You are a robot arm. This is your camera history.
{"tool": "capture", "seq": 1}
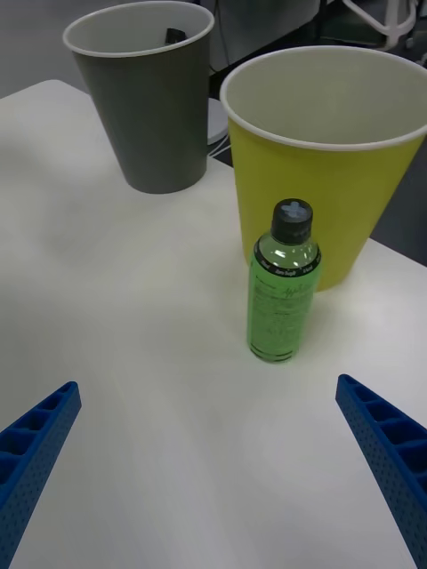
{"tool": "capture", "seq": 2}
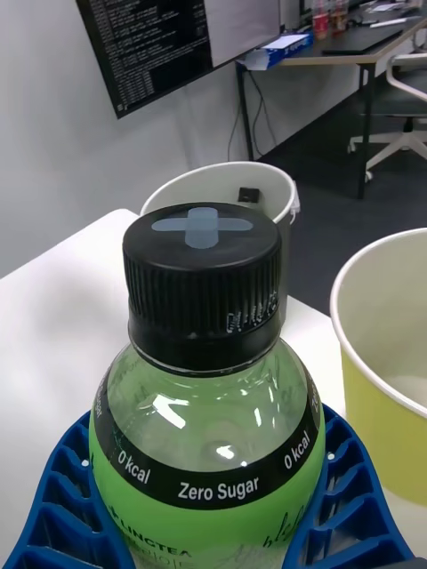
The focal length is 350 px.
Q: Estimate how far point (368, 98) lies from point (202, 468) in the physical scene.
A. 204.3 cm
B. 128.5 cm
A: A.
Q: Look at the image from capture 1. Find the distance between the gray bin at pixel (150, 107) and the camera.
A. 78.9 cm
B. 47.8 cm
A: B.
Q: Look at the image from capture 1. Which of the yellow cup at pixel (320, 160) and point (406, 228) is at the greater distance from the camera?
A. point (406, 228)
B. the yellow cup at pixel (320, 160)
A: A.
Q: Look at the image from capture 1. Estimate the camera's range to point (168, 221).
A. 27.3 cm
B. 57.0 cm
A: B.
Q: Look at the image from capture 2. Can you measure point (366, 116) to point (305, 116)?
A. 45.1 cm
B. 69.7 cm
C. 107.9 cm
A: C.
